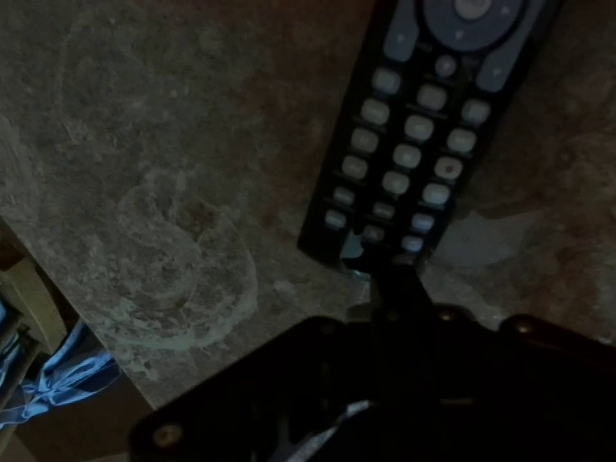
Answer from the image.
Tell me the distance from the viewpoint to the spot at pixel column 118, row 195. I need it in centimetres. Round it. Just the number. 22
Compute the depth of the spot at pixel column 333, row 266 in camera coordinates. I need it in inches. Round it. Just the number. 7
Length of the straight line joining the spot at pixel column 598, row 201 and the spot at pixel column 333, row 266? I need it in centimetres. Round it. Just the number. 9
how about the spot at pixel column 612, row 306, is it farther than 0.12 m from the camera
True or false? True
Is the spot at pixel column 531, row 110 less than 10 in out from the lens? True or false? True
